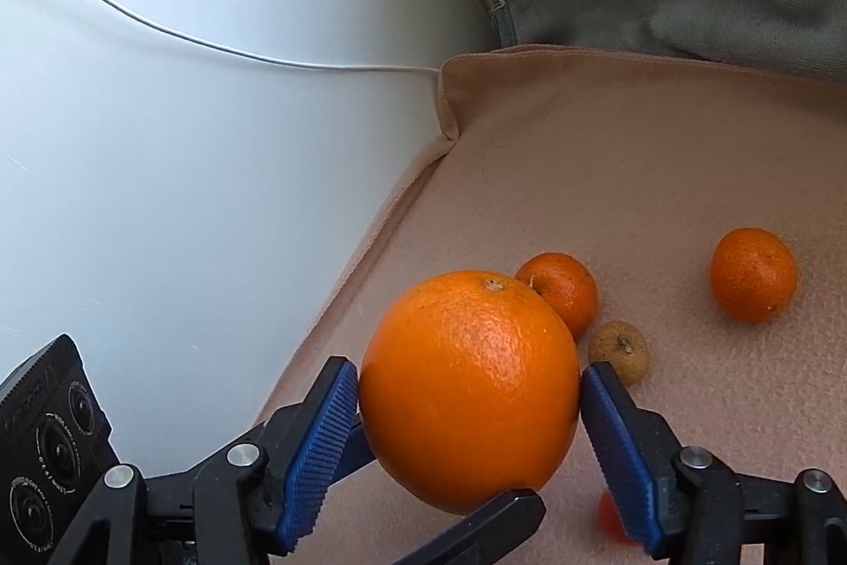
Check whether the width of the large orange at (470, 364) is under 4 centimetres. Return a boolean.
false

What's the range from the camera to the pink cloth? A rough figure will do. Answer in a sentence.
It's about 21 centimetres away.

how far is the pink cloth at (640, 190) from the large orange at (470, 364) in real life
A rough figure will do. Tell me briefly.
Just about 15 centimetres.

